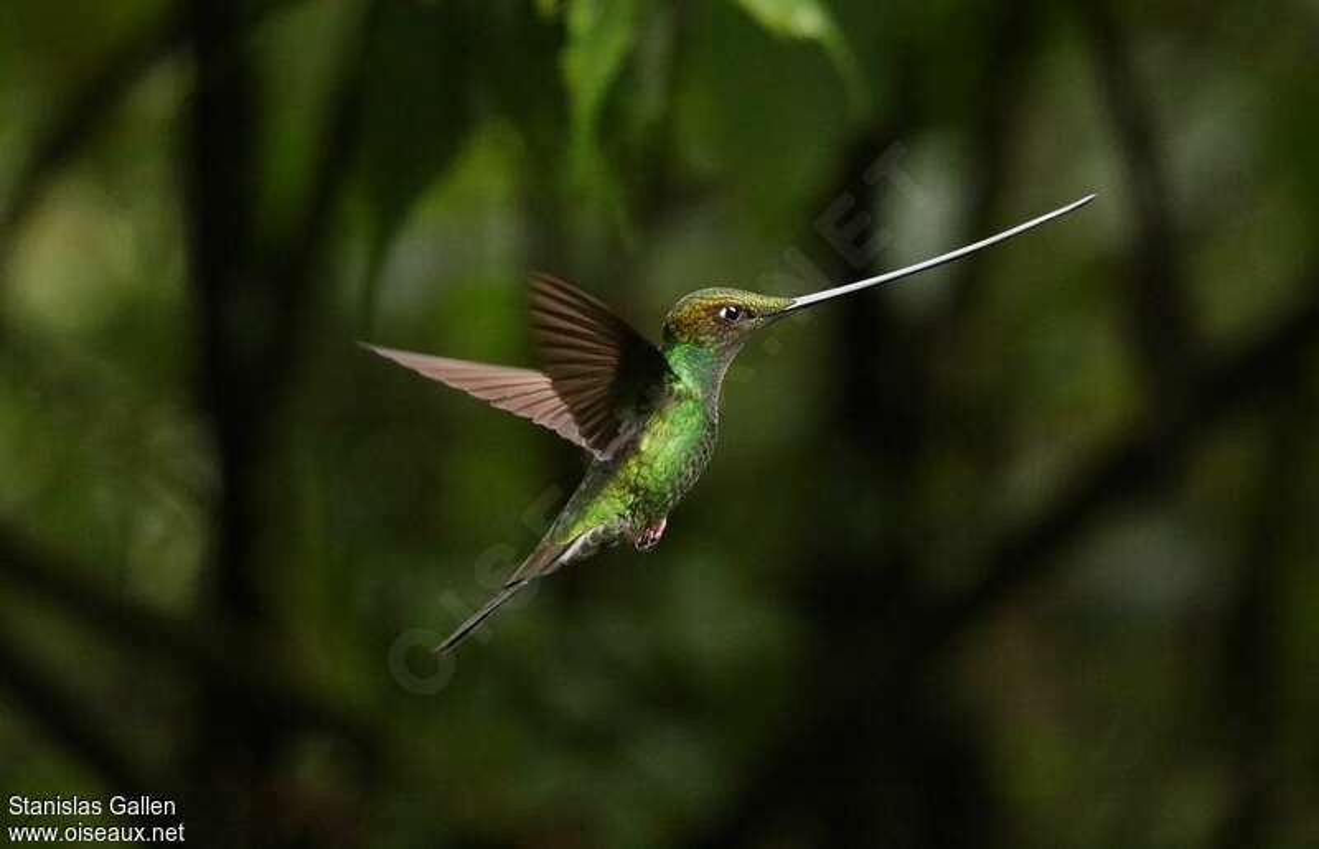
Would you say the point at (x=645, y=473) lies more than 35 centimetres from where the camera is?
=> yes
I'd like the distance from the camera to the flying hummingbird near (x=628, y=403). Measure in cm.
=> about 65 centimetres
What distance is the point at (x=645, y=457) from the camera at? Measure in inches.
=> about 27 inches
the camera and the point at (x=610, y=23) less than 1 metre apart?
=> yes
